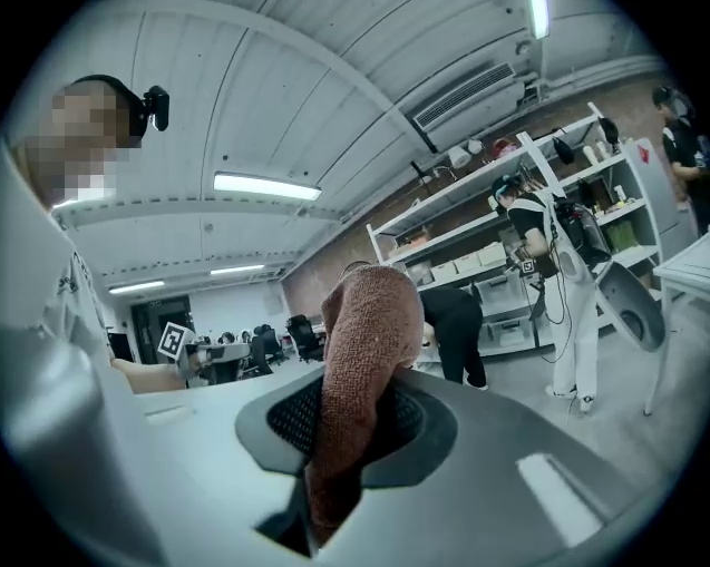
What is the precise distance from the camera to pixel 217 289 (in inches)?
167.11

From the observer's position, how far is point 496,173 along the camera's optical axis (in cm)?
122.0

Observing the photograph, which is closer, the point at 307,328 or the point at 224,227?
the point at 224,227

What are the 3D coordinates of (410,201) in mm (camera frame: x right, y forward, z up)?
(877, 2384, 1294)

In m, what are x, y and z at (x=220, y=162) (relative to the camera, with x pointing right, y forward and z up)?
(-1.462, 1.254, 1.308)

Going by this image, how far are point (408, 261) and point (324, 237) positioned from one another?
2107mm

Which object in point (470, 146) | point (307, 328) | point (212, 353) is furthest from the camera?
point (307, 328)

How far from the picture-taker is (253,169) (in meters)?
1.58

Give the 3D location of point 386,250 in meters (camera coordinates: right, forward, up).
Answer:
(0.538, 2.810, 0.576)

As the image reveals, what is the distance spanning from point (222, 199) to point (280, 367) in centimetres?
393.4

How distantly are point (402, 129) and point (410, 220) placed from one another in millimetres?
1216

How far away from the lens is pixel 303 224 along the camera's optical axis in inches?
130.66

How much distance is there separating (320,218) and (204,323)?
4.54 meters

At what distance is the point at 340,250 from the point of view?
3575mm

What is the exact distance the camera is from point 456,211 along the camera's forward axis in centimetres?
193.1

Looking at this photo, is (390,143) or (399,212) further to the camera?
(399,212)

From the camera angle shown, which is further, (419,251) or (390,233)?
(390,233)

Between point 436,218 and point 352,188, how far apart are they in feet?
4.94

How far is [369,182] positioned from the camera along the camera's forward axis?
8.555 feet

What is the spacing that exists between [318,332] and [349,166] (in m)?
3.23

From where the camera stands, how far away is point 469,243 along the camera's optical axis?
185.9cm

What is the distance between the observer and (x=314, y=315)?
4633 millimetres

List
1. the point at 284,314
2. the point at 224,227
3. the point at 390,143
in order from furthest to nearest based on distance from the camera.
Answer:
the point at 284,314, the point at 224,227, the point at 390,143
